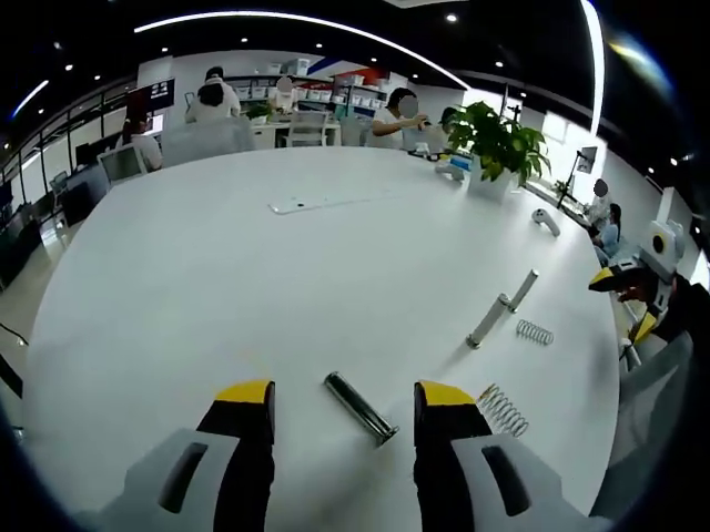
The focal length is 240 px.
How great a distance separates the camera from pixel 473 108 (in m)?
0.54

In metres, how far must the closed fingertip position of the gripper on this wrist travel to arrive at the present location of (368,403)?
0.03

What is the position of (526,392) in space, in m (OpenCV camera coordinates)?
(0.162, 0.106, 0.148)

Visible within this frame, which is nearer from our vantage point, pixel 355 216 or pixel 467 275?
pixel 467 275

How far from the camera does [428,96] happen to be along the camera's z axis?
183.53 inches

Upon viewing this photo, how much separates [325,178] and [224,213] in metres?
0.27

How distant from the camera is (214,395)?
12.7 cm

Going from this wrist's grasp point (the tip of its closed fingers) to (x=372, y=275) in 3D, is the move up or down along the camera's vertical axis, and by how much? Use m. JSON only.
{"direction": "up", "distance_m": 0.060}

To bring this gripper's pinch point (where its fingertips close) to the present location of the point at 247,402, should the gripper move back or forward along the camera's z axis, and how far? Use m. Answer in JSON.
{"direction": "back", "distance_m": 0.035}

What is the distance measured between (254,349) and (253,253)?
129 mm

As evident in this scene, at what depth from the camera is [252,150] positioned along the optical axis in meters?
0.92

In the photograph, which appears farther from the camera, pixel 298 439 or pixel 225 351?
pixel 225 351

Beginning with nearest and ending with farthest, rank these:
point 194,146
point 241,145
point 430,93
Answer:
point 194,146 < point 241,145 < point 430,93

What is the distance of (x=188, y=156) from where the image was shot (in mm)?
699

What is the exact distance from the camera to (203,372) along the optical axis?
13.7cm

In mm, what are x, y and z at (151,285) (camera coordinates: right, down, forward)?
(-214, 9, 189)

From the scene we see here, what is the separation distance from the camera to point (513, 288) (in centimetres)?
27.1

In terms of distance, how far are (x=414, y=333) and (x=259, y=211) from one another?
0.29 metres

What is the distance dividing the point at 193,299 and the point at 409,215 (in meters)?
0.36

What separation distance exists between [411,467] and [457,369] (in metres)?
0.09

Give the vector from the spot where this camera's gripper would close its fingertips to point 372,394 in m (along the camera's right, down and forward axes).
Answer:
(0.013, 0.023, 0.033)

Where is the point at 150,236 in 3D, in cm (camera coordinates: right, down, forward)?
(-29.9, -6.1, 25.8)

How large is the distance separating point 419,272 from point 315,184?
319 mm

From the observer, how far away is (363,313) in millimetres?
208

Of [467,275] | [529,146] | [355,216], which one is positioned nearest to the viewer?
[467,275]

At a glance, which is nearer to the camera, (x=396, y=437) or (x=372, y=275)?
(x=396, y=437)

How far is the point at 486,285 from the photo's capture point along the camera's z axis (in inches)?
10.55
